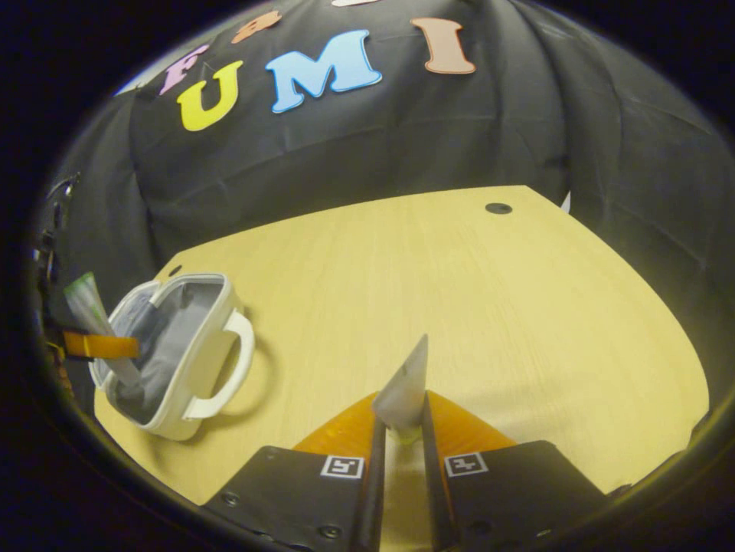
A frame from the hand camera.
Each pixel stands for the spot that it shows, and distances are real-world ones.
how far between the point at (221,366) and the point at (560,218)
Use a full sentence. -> A straight line from the point at (221,366) to the point at (560,218) would be 607 mm long.
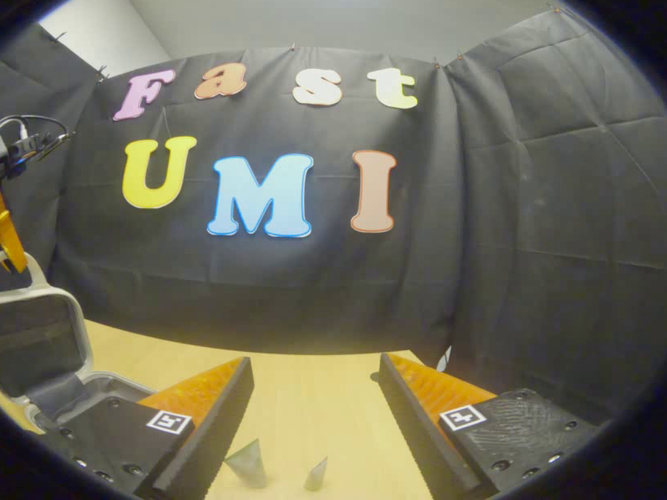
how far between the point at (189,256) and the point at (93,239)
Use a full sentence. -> A straight line from the point at (189,256) to the point at (93,239) would be 479 mm long.
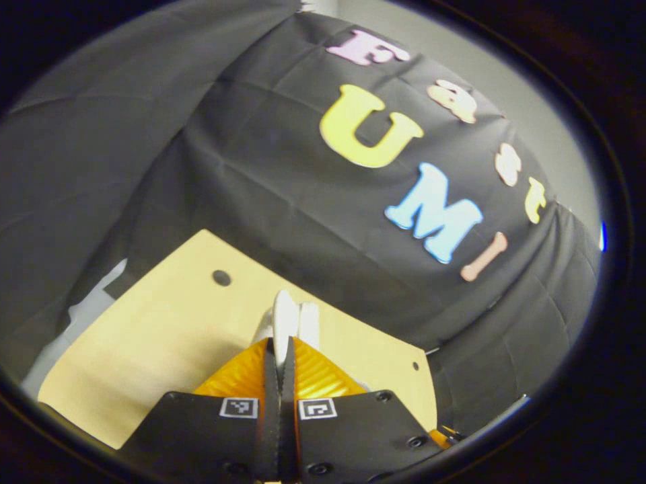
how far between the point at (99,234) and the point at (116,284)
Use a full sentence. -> A straight line from the point at (99,234) to the point at (116,284) would be 550 mm long.
